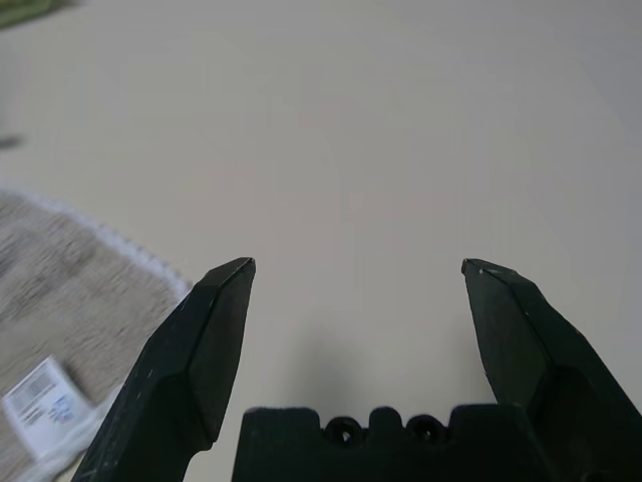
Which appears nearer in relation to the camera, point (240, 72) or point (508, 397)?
point (508, 397)

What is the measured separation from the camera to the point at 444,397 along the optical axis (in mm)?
179

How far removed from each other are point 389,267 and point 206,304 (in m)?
0.15

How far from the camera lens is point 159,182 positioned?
0.826ft

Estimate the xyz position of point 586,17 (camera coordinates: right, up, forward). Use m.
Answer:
(0.294, 0.246, 0.428)

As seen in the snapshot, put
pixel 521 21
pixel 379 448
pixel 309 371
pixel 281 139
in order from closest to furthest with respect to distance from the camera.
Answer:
pixel 379 448 → pixel 309 371 → pixel 281 139 → pixel 521 21

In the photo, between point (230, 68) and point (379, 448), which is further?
point (230, 68)

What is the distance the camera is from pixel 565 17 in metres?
0.43

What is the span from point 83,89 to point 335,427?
35.2 centimetres

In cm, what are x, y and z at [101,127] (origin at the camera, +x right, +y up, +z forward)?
(-15.7, 8.5, 28.6)

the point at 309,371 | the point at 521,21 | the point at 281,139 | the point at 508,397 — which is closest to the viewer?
the point at 508,397

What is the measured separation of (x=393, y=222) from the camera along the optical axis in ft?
0.80

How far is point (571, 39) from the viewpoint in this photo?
0.40 m

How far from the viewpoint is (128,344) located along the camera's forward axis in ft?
0.60

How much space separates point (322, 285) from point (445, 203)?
102 millimetres

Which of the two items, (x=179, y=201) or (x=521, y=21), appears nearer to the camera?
(x=179, y=201)

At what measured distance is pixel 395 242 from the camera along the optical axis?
233 millimetres

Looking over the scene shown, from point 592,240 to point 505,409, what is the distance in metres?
0.23

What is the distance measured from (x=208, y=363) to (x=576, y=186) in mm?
281

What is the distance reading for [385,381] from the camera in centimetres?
18.2

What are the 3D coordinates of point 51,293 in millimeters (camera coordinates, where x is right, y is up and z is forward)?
(-133, -25, 196)

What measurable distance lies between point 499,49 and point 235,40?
25.6 cm

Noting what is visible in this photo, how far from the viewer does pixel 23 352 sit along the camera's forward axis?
7.13 inches
